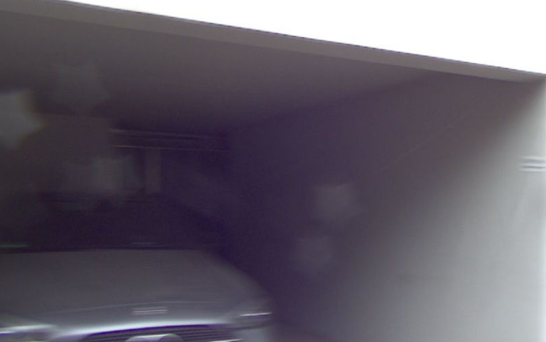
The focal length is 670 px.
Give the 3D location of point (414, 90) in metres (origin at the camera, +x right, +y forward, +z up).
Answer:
(1.18, 5.53, 0.64)

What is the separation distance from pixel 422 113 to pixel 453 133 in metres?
0.48

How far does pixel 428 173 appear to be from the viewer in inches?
212

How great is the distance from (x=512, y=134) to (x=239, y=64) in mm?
2238

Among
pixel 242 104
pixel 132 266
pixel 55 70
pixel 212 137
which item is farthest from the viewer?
pixel 212 137

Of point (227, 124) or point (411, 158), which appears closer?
point (411, 158)

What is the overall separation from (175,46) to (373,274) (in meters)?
2.63

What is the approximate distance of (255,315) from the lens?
13.9 feet

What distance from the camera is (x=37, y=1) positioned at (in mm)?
3179

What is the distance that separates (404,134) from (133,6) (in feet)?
10.0

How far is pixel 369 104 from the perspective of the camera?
6204 millimetres

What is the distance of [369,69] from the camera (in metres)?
5.72

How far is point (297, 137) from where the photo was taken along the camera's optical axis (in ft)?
24.6

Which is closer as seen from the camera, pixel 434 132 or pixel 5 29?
pixel 5 29

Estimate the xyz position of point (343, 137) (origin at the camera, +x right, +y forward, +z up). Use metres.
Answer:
(0.72, 6.61, 0.32)

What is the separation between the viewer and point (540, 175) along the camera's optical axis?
14.0 ft

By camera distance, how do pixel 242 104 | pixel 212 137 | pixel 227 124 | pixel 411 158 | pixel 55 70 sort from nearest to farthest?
pixel 411 158 < pixel 55 70 < pixel 242 104 < pixel 227 124 < pixel 212 137

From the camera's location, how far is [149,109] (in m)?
8.44

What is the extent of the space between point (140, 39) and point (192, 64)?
886mm

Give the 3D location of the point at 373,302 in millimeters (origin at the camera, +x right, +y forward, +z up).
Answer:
(941, 6118, -1173)

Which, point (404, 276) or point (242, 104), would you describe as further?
point (242, 104)

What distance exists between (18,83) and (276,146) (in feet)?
9.28

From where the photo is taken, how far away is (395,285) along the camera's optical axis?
5.77m
